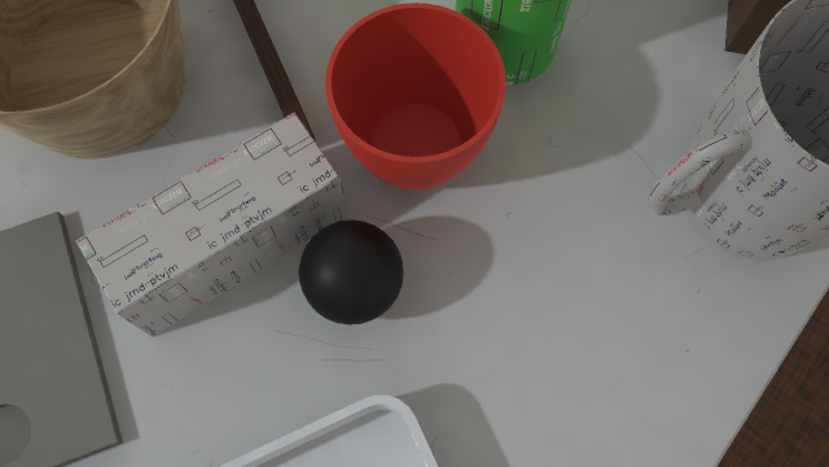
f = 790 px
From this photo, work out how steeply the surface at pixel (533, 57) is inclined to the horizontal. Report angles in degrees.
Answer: 90 degrees.
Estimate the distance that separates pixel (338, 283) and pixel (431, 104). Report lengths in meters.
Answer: 0.145 metres.
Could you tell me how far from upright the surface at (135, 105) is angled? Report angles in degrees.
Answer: 12 degrees.
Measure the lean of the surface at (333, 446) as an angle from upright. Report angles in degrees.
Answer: 90 degrees.
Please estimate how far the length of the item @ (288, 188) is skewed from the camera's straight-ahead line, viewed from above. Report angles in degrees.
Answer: 56 degrees.
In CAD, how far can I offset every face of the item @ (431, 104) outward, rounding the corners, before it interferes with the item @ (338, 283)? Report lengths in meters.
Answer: 0.026 metres.
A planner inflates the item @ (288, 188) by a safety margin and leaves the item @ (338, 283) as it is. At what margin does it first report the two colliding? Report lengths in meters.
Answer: 0.011 metres.
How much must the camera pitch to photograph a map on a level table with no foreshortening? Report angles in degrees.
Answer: 19 degrees.
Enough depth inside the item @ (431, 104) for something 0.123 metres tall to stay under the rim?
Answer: No.
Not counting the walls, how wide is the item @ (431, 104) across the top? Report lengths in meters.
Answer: 0.087 metres.
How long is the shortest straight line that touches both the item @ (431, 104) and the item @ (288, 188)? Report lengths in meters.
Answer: 0.013 metres.
